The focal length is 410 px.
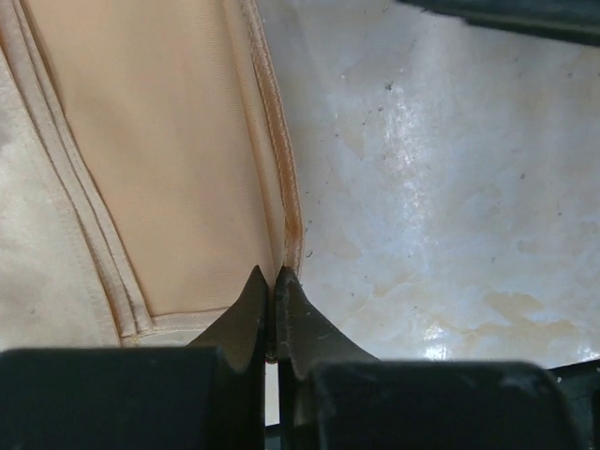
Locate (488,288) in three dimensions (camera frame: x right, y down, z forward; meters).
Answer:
(0.089, 0.030, 0.196)

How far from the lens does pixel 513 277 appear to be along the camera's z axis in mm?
194

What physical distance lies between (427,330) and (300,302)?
116 mm

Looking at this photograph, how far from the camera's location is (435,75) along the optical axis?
16.3 centimetres

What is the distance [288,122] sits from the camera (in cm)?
16.4

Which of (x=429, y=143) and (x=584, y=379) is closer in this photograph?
(x=429, y=143)

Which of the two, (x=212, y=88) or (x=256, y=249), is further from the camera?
(x=256, y=249)

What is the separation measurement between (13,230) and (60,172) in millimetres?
36

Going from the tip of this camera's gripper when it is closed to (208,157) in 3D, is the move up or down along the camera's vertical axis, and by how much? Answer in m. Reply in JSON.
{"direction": "up", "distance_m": 0.047}

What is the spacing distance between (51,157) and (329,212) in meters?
0.119

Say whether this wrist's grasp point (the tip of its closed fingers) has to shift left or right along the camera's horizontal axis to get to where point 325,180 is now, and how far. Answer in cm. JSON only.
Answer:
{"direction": "right", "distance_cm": 2.0}

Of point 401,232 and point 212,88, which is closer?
point 212,88

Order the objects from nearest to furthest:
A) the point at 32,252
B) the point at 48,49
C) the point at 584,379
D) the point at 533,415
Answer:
the point at 533,415, the point at 48,49, the point at 32,252, the point at 584,379

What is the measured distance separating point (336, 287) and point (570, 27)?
0.433 feet

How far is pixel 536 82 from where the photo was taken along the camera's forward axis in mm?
166

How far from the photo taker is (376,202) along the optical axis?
178 mm

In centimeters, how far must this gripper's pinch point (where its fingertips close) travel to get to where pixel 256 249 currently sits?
3.7

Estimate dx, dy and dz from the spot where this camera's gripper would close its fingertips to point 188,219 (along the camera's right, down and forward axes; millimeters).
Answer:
(-40, -22, 27)

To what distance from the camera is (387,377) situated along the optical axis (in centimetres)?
3.2

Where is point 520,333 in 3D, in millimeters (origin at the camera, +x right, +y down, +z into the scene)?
(108, 53, 205)

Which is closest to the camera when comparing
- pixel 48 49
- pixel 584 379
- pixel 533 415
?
pixel 533 415

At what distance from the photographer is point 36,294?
18.1cm

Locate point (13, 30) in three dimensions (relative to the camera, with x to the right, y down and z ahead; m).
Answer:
(-0.106, -0.072, 0.143)

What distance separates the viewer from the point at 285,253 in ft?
0.603

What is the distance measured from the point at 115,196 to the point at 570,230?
0.665 ft

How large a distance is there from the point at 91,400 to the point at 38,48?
16.5 cm

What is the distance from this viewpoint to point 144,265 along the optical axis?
0.183m
